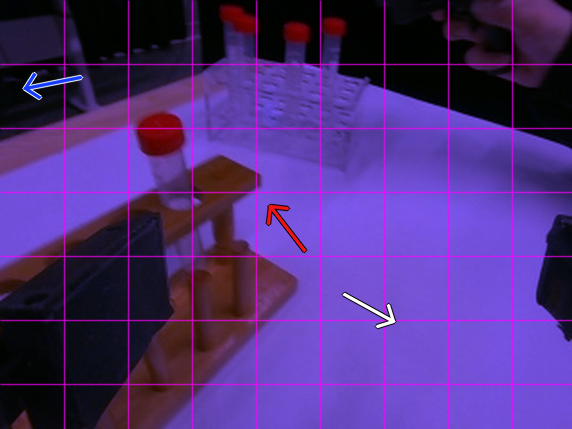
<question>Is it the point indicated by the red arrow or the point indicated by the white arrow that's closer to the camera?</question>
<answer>The point indicated by the white arrow</answer>
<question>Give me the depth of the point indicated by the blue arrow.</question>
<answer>1.91 metres</answer>
